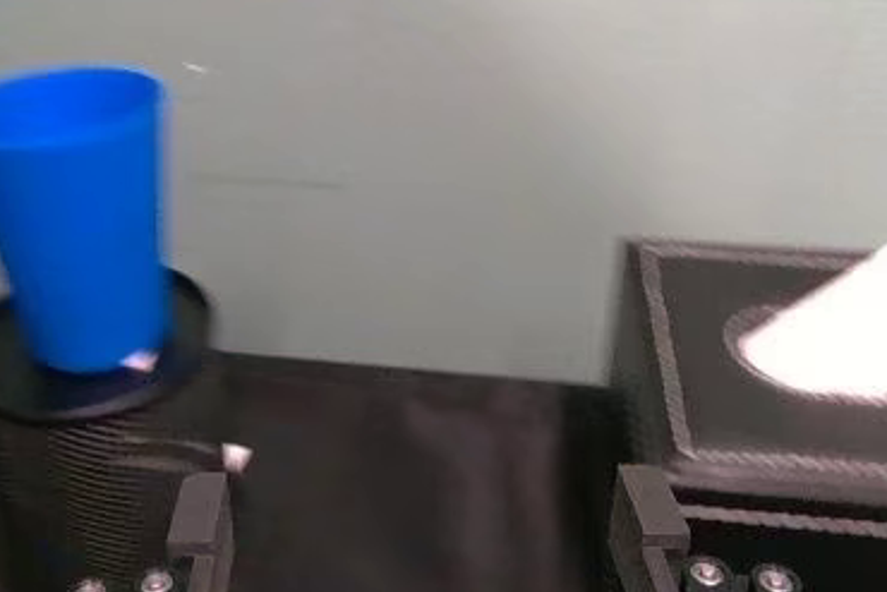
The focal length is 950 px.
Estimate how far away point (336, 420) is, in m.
0.408
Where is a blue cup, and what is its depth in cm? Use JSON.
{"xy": [53, 145], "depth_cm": 24.6}
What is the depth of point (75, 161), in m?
0.250
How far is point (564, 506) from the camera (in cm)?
36.2
